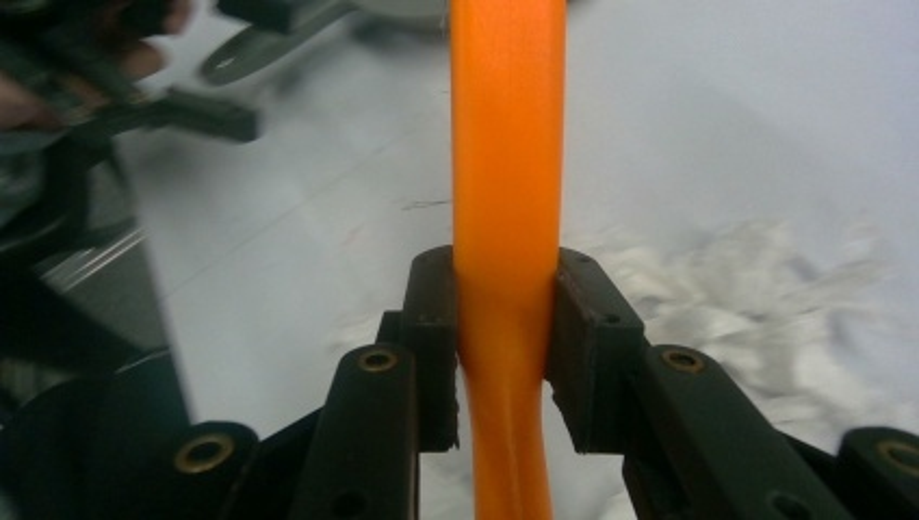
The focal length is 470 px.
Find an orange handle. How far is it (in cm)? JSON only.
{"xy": [506, 31], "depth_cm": 8.2}
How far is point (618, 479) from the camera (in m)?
0.18
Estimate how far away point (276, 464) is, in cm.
6.4
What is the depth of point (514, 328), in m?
0.09
